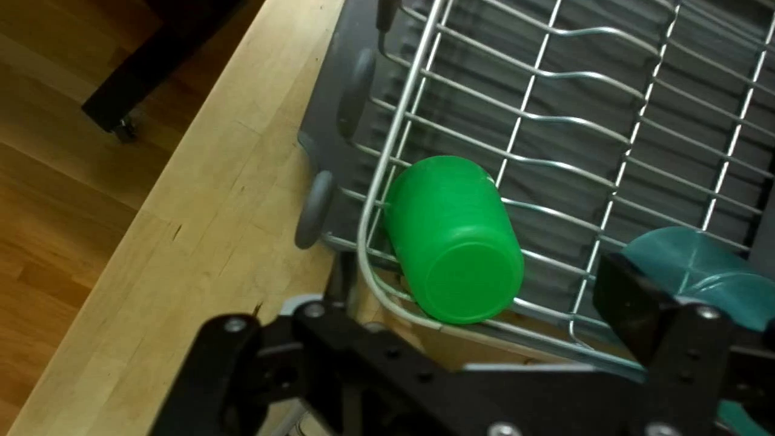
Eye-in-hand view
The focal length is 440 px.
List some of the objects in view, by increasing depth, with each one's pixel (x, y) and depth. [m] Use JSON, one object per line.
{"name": "green plastic cup", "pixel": [456, 247], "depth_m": 0.206}
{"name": "teal cup", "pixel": [687, 264], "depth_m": 0.276}
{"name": "metal dish rack", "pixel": [597, 126], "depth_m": 0.283}

